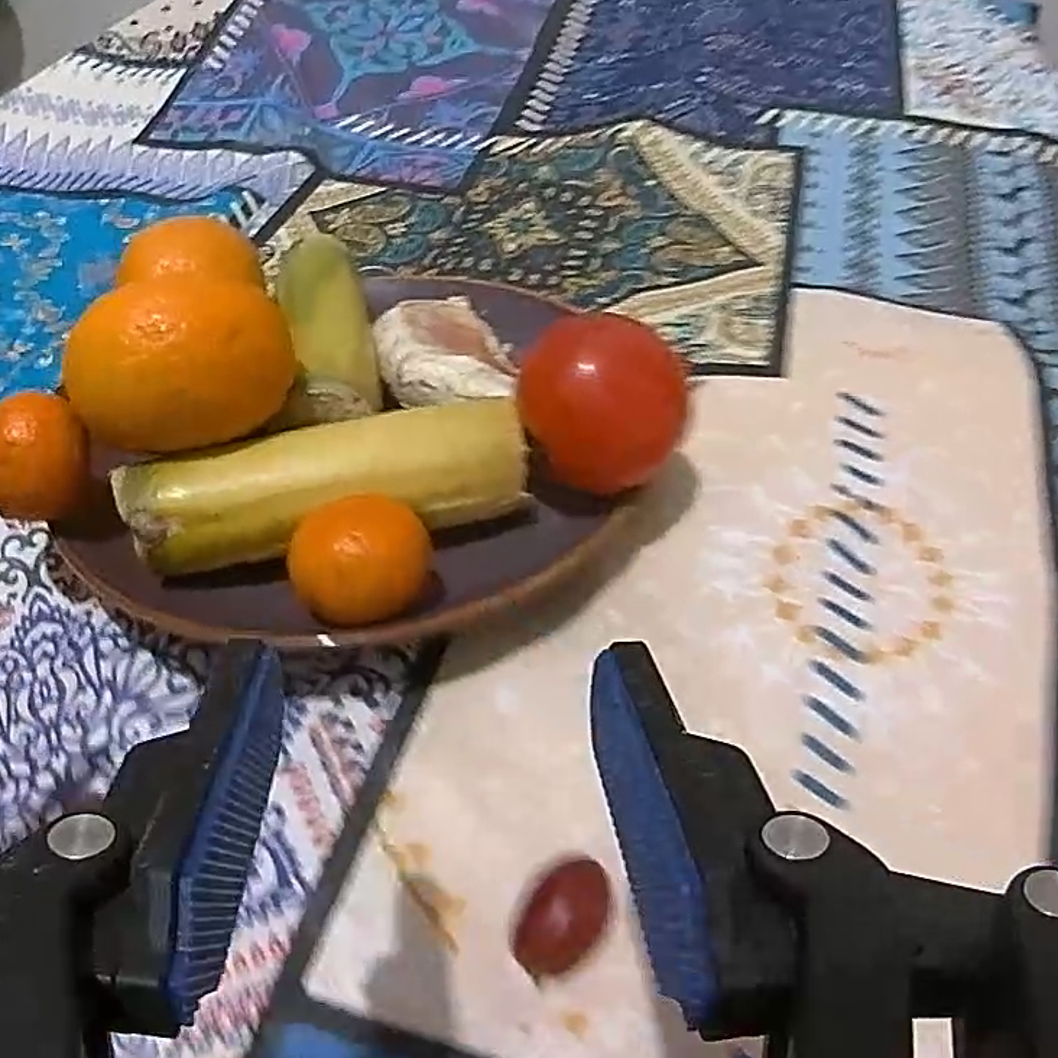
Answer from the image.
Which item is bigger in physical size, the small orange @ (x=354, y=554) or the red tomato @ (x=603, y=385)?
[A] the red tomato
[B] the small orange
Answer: [A] the red tomato
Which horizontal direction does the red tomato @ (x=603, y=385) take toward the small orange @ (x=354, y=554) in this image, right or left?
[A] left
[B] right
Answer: [A] left
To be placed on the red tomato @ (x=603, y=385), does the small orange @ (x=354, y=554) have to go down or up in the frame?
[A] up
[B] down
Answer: [A] up
